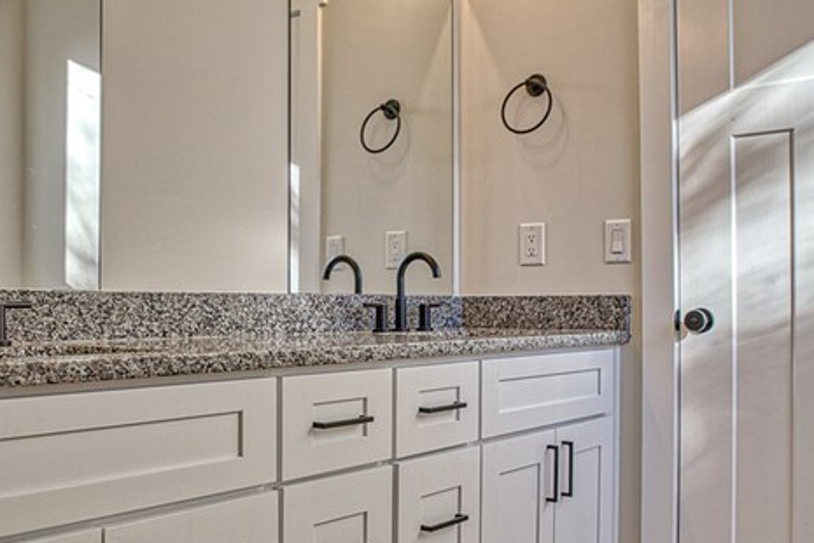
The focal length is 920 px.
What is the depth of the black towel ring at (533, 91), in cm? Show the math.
Edge pixels: (529, 75), (528, 134)
Real size: about 17.1 cm
Size in the image = sqrt((529 - 528)^2 + (134 - 75)^2) = 59 px
Depth = focal length * real size / size in the image = 920 * 17.1 / 59 = 266.6 cm
